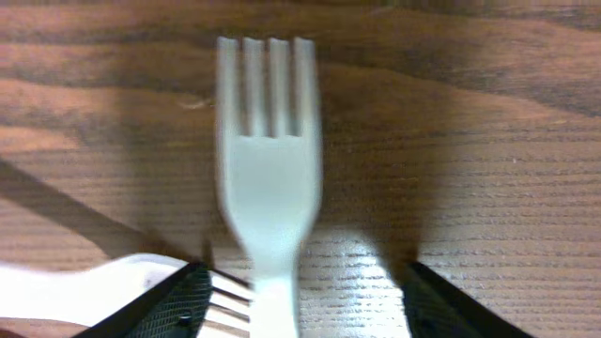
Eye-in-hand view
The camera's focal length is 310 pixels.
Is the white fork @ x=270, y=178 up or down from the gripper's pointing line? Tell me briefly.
It's up.
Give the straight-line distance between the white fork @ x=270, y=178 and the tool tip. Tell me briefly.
The white fork @ x=270, y=178 lies roughly 1.3 inches from the fingertips.
